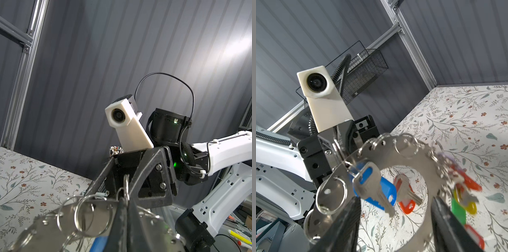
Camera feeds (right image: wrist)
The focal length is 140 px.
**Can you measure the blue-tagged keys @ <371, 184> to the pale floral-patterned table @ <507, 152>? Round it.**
As the crow flies, the blue-tagged keys @ <371, 184> to the pale floral-patterned table @ <507, 152> is 0.37 m.

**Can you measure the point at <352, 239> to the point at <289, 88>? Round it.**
As the crow flies, the point at <352, 239> to the point at <289, 88> is 0.73 m.

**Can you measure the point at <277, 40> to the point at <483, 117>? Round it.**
As the crow flies, the point at <277, 40> to the point at <483, 117> is 0.83 m.

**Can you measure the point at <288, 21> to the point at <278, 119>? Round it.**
As the crow flies, the point at <288, 21> to the point at <278, 119> is 0.38 m.

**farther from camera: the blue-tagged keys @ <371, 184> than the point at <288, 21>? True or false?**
false

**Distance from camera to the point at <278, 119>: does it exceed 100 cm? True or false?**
false

